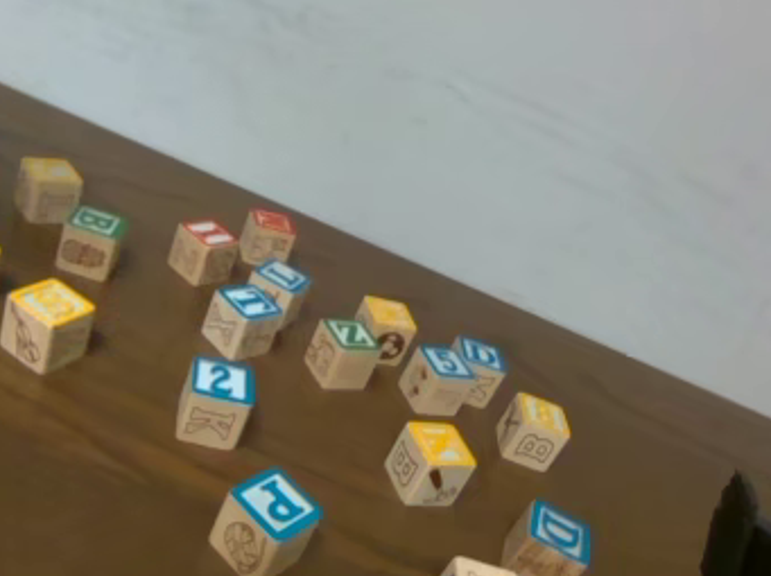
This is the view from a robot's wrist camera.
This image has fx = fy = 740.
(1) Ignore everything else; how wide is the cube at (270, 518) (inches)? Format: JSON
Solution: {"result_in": 1.6}
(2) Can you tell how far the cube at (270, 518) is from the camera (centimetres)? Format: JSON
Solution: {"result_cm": 28.9}
